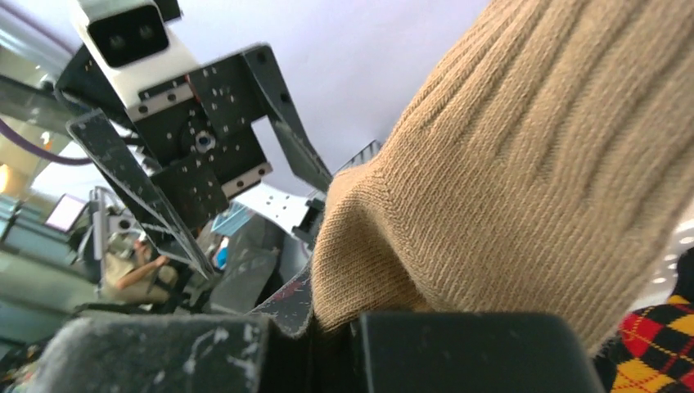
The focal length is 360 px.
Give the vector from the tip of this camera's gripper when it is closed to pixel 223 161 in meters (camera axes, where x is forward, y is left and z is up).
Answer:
(0.126, 0.093, 0.049)

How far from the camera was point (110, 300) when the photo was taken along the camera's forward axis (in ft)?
8.356

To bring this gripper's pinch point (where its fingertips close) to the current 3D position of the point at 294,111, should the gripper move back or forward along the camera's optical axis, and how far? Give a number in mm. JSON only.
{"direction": "forward", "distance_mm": 103}

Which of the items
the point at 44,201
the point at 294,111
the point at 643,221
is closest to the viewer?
the point at 643,221

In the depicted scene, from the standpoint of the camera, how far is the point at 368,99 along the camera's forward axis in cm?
75.8

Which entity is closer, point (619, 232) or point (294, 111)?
point (619, 232)

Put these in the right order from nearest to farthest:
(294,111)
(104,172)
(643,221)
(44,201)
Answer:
(643,221) → (104,172) → (294,111) → (44,201)

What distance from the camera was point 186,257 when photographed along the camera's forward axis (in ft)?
0.736

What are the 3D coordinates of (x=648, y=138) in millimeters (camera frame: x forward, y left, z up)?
(66, -56, 11)

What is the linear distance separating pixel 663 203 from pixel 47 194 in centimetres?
414.3

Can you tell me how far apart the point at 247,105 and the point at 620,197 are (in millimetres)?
244

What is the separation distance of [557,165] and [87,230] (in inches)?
29.51

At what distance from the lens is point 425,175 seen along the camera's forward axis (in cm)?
7.3

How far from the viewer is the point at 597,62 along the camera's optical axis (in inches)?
2.63

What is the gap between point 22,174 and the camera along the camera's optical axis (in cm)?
318.8

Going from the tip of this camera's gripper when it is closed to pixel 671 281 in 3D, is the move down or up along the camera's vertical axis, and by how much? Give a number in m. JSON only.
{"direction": "down", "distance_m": 0.042}

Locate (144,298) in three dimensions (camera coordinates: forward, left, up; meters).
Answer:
(2.606, 1.507, -0.739)

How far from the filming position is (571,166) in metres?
0.070

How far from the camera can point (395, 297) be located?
0.080 metres

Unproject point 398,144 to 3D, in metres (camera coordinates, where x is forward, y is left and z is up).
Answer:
(0.075, -0.011, 0.011)

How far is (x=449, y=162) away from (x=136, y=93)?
239 mm

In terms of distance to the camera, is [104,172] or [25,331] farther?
[25,331]

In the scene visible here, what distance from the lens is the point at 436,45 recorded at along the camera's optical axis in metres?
0.678

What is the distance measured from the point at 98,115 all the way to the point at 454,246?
8.92 inches

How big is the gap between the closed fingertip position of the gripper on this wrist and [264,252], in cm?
69.5

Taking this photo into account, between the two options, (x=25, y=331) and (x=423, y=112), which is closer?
(x=423, y=112)
